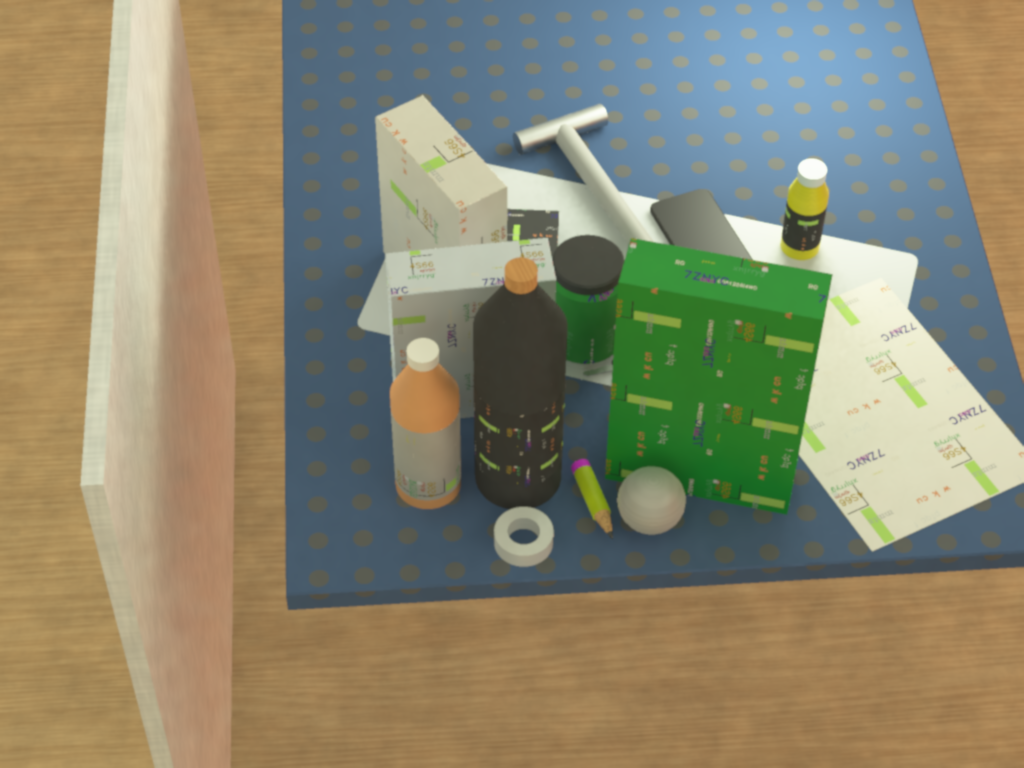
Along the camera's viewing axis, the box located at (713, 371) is 6 ft out.
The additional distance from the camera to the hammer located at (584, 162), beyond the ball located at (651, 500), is 1 ft.
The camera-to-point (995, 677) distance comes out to 10 ft.
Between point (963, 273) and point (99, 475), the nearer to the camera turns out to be point (99, 475).
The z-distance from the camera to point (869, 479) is 7 ft.
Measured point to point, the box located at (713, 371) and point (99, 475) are 2 ft apart.
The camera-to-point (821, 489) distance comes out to 7 ft.
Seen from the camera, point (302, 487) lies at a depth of 7 ft.
